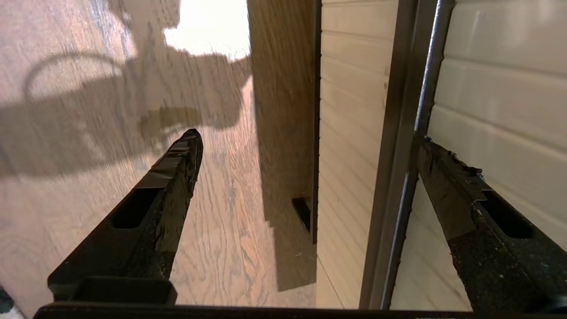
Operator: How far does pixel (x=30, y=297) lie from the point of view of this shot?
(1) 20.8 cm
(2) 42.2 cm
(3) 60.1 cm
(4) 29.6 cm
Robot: 2
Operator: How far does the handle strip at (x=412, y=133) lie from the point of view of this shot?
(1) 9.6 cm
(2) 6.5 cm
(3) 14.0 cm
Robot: 3
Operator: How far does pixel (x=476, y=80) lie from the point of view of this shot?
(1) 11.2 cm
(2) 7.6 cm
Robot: 1
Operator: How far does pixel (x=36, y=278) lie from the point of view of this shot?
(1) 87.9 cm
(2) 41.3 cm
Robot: 2
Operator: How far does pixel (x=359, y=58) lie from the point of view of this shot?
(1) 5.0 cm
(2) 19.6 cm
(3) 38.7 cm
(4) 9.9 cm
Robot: 2
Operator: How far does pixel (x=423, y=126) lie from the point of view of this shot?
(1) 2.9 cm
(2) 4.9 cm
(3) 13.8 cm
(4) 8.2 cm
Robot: 3
